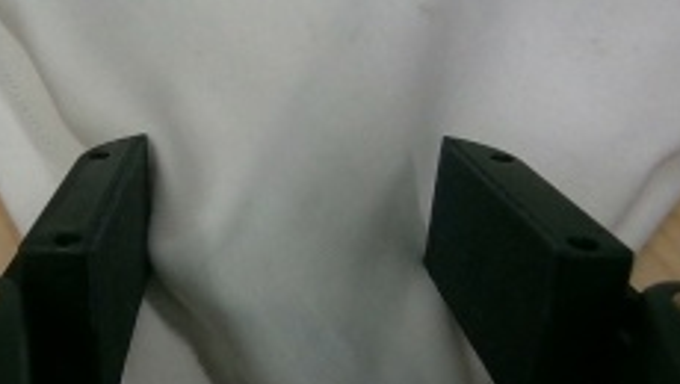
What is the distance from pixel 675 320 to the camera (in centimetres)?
6.8

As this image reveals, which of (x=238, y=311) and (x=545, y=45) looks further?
(x=545, y=45)

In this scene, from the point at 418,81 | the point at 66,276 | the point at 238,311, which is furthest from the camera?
the point at 418,81

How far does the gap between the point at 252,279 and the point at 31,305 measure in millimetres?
33

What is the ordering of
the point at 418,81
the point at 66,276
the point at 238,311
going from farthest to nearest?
the point at 418,81, the point at 238,311, the point at 66,276

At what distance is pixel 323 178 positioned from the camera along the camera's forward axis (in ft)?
0.33

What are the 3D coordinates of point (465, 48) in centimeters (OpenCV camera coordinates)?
(2.2, -2.6, 12.0)

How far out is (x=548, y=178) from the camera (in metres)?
0.11

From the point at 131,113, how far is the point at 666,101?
89mm

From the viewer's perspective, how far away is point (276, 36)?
0.12 m

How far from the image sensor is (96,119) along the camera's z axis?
0.10 metres

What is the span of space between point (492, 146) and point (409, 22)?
34 millimetres

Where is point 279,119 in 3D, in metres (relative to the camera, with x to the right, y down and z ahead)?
(-0.010, -0.012, 0.103)

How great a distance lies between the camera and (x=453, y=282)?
3.63 inches

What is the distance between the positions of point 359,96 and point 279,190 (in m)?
0.02

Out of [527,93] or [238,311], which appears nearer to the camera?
[238,311]

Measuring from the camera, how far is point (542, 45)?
0.12 metres

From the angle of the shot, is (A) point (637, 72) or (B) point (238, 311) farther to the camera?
(A) point (637, 72)

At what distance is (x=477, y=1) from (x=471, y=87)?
0.02 metres

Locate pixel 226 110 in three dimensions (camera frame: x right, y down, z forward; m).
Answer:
(-0.019, -0.013, 0.104)

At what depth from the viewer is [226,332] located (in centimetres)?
8.9

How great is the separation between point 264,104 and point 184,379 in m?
0.04

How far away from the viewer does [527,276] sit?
76 millimetres
